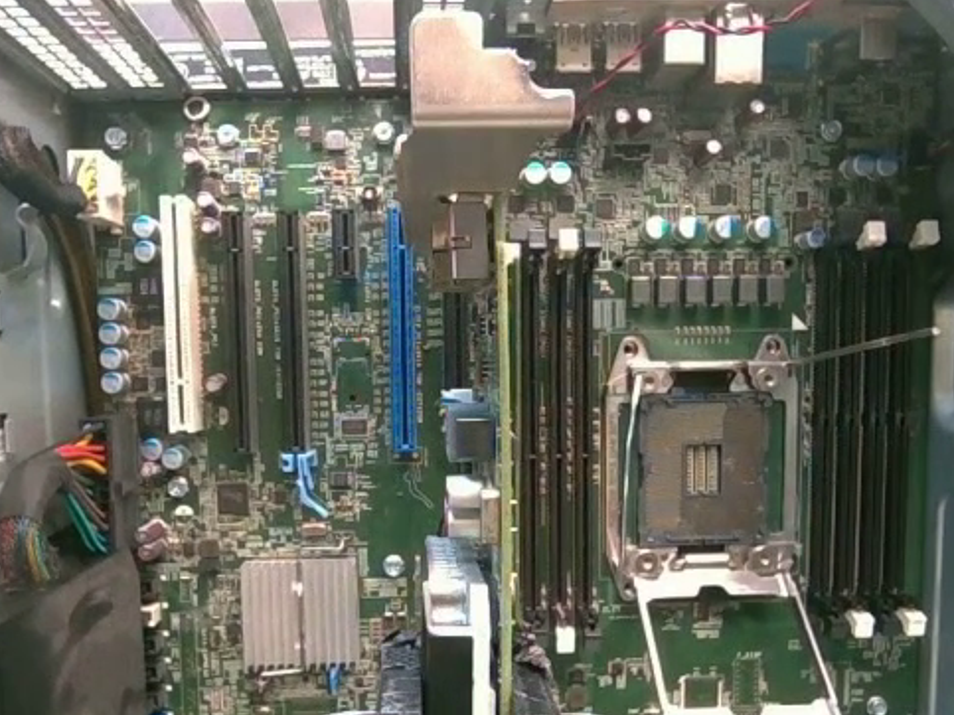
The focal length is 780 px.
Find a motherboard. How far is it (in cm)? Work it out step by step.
Pixel: (694, 232)
Endpoints: (116, 397), (921, 412)
Span in the image = sqrt((921 - 116)^2 + (412 - 397)^2) = 805 px
Real span ≈ 31.3 cm
Distance = focal length * real span / span in the image = 780 * 31.3 / 805 = 30.3 cm
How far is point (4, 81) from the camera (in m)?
0.243
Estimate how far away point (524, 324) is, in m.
0.295
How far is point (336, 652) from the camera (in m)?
0.302
